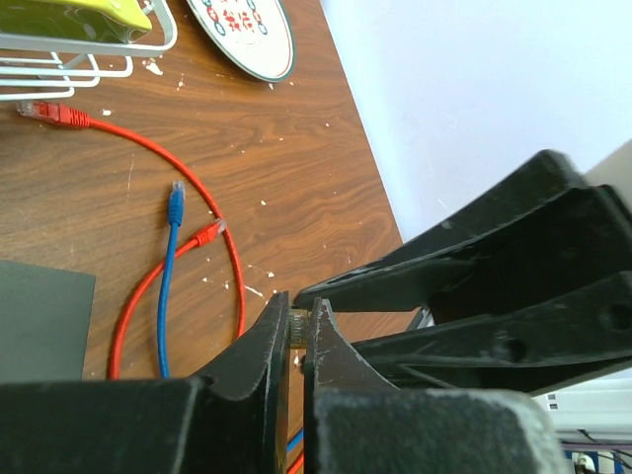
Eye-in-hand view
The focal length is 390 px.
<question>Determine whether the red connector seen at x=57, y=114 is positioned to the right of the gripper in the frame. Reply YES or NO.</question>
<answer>NO</answer>
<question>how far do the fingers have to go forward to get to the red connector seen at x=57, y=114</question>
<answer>16.3 cm</answer>
